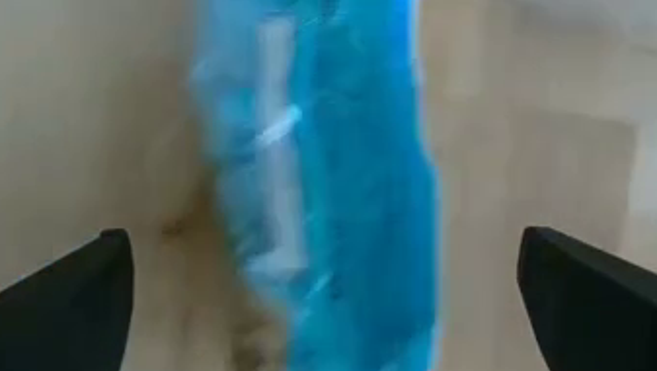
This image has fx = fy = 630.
### Give me the depth of the point at 314,334. [centimeters]
It's 10.4 cm away.

### Give me the depth of the point at 365,57. [centimeters]
It's 10.2 cm away.

### Give me the depth of the point at 326,26. [centimeters]
It's 10.0 cm away.

### Give me the depth of the point at 568,356. [centimeters]
It's 9.7 cm away.

### Give me the depth of the point at 480,200. [centimeters]
It's 13.0 cm away.

